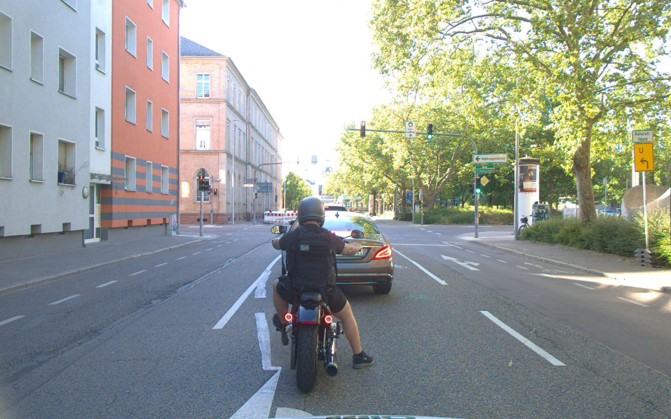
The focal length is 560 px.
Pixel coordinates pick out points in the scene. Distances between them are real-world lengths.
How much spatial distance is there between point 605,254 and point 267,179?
62227 mm

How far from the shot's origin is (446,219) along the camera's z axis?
53.3 metres

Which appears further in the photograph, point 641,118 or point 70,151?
point 641,118

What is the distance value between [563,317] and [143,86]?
72.1 ft

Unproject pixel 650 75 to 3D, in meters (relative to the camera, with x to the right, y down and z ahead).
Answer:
(11.50, -4.64, 20.98)

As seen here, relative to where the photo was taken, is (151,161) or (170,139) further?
(170,139)

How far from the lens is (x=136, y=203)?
80.2 ft

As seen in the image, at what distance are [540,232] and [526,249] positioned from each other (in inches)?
118

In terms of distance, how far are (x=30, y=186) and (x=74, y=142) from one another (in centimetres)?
317

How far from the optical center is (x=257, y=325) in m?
7.41

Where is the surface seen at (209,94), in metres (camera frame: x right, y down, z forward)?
(-11.20, -9.12, 48.23)

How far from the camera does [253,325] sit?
7407mm

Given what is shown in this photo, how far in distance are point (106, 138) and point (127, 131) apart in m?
2.06

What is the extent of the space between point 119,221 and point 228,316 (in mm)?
16115

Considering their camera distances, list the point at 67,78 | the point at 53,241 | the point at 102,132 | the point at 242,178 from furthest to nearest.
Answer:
the point at 242,178 > the point at 102,132 > the point at 67,78 > the point at 53,241

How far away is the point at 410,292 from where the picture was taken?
34.0 ft

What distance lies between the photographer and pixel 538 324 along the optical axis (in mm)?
7654

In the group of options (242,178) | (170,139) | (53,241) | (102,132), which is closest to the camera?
(53,241)

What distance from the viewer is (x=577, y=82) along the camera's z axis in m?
17.7

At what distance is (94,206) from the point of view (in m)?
21.2

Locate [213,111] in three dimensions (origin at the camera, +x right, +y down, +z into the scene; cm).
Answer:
(-1086, -773, 4816)

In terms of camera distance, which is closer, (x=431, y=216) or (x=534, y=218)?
(x=534, y=218)

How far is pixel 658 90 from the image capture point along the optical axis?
1873 cm
